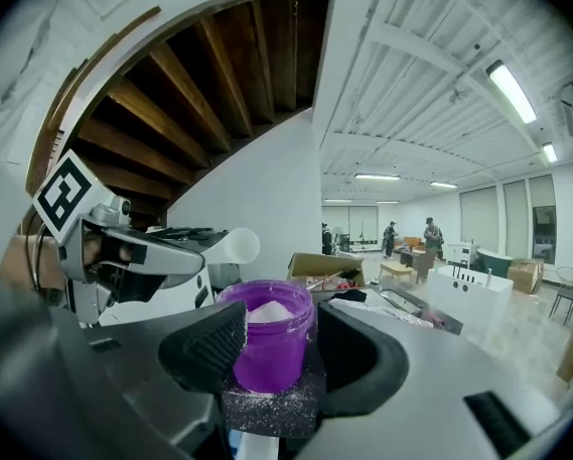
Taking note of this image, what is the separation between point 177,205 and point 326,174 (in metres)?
3.560

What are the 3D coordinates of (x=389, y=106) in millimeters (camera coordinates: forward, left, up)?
(1384, -1304, 1543)

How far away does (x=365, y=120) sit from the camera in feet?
5.773

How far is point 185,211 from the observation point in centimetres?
151.5

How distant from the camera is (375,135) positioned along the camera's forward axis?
6.903 ft

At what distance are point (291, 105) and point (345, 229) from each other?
387.0 centimetres

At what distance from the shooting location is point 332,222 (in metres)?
4.486

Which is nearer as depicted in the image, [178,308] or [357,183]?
[178,308]

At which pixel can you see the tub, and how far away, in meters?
(273, 335), 0.174 meters

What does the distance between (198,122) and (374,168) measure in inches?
151.70

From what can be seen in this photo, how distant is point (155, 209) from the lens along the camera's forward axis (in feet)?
4.695

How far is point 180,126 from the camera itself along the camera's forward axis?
0.909m

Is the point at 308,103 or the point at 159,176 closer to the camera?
the point at 159,176

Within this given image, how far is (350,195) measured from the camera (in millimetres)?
4151

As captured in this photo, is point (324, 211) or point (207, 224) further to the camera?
point (324, 211)

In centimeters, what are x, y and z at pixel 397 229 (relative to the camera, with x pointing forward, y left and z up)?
(432.5, -358.1, 1.1)

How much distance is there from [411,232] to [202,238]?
17.539 ft

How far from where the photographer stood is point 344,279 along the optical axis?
1.090 meters
